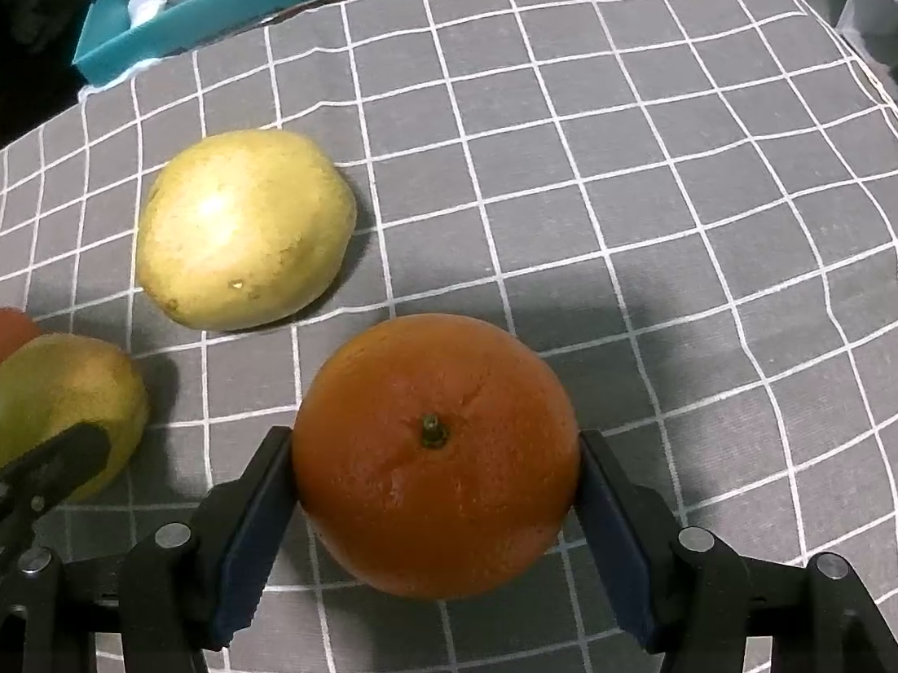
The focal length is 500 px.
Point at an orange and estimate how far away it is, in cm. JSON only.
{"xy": [435, 437], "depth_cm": 8.8}
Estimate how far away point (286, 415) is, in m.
0.175
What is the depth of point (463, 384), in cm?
9.5
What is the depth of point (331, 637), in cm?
13.7
